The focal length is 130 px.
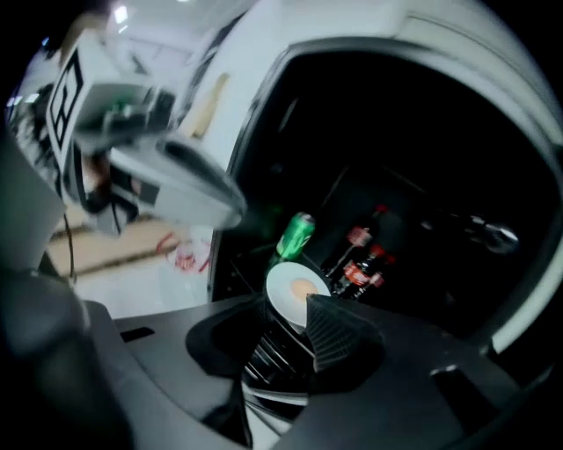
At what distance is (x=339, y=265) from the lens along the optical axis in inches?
13.21

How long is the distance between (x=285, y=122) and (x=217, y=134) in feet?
4.185

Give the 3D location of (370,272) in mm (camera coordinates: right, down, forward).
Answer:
(199, 107, 265)

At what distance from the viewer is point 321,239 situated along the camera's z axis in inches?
17.24

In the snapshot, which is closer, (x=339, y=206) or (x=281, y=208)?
(x=281, y=208)

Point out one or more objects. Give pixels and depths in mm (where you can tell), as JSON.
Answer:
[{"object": "green can", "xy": [295, 235], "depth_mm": 319}, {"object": "shelf", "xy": [233, 274]}]

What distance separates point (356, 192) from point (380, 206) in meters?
0.081

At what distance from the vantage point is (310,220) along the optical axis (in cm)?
31.6

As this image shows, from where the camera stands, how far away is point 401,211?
295 millimetres

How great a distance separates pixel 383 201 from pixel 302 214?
24.1cm

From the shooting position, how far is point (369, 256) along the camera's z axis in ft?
0.902

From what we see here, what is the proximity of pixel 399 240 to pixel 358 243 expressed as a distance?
5.06 inches

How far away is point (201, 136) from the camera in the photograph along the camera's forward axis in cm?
123.2

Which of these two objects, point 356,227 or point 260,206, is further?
point 356,227

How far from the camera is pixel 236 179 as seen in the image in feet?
0.628

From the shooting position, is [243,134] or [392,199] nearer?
[243,134]

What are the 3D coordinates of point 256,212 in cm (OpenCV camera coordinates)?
(-5.5, -2.6, 26.2)

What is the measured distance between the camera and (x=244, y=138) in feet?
0.534
